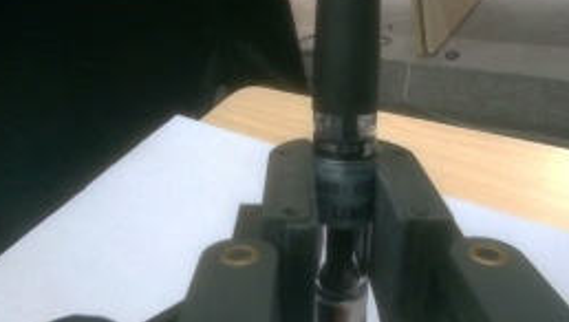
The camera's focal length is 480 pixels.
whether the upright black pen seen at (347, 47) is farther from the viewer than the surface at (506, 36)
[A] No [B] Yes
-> [A]
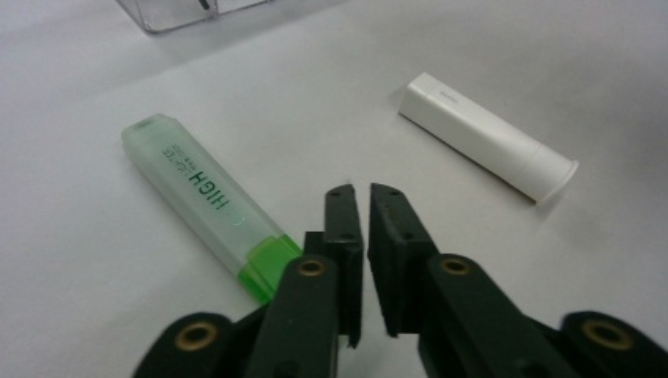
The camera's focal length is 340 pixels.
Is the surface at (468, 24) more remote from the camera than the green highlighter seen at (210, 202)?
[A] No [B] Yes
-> [B]
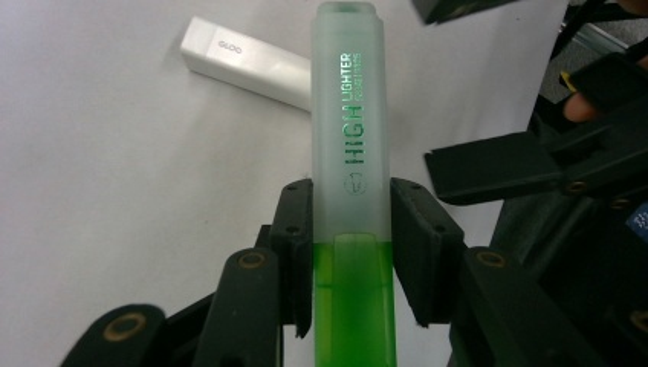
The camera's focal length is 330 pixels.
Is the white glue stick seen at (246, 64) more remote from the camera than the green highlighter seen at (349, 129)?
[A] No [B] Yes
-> [B]
